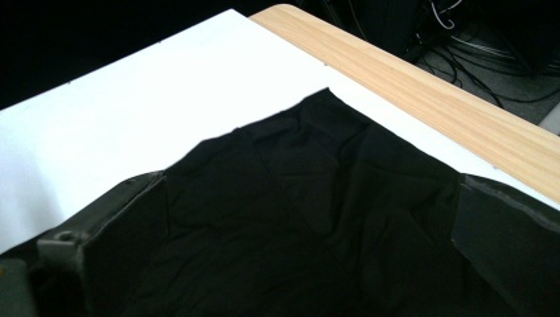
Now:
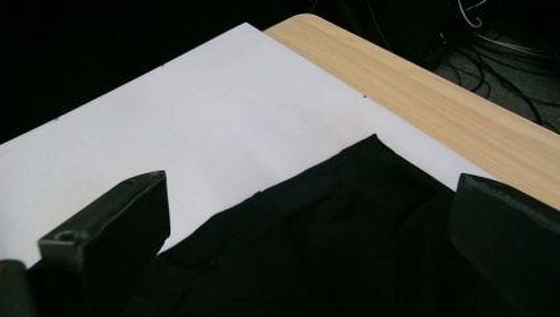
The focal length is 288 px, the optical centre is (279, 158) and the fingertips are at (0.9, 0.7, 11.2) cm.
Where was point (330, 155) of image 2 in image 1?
[294, 103]
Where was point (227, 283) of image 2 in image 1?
[211, 184]
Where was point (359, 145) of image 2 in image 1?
[316, 96]
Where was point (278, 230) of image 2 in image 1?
[250, 150]
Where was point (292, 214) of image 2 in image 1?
[261, 140]
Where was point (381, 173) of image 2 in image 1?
[330, 114]
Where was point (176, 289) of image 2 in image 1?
[172, 190]
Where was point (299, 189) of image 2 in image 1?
[268, 124]
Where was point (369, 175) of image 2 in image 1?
[321, 115]
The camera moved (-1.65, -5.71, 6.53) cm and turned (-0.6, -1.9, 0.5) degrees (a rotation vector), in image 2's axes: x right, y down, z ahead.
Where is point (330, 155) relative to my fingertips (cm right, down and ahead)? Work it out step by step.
In image 1: (294, 103)
Lens distortion: small
Without the rotation = (294, 103) rotated by (0.6, 1.9, -0.5) degrees = (303, 100)
Disparity in y = 100 - 155 = -55 px
Pixels from centre = 100 - 158 = -58 px
Depth = (focal length * move down - pixels from centre * move ahead) / disparity = (288 * (-5.71) - (-58) * 6.53) / (-55) = (-1644.48 - (-378.74)) / (-55) = -1265.74 / (-55) = 23.0 cm
Right of the camera = (x - centre x) * depth / focal length = (330 - 279) * 23.0 / 288 = 4.1 cm
Down from the camera = (y - centre y) * depth / focal length = (155 - 158) * 23.0 / 288 = -0.2 cm
Offset = (right, down, depth) - fingertips = (4.1, -0.2, 23.0) - (0.9, 0.7, 11.2) = (3.2, -0.9, 11.8) cm
Would closing now pinch that exact spot? no
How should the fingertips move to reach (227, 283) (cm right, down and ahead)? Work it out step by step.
In image 1: (211, 184)
Lens distortion: small
Without the rotation = (211, 184) rotated by (0.6, 1.9, -0.5) degrees = (221, 181)
Disparity in y = 181 - 283 = -102 px
Pixels from centre = 181 - 158 = 23 px
Depth = (focal length * move down - pixels from centre * move ahead) / disparity = (288 * (-5.71) - 23 * 6.53) / (-102) = (-1644.48 - 150.19) / (-102) = -1794.67 / (-102) = 17.6 cm
Right of the camera = (x - centre x) * depth / focal length = (227 - 279) * 17.6 / 288 = -3.2 cm
Down from the camera = (y - centre y) * depth / focal length = (283 - 158) * 17.6 / 288 = 7.6 cm
Offset = (right, down, depth) - fingertips = (-3.2, 7.6, 17.6) - (0.9, 0.7, 11.2) = (-4.1, 6.9, 6.4) cm
Would closing now pinch that exact spot? no
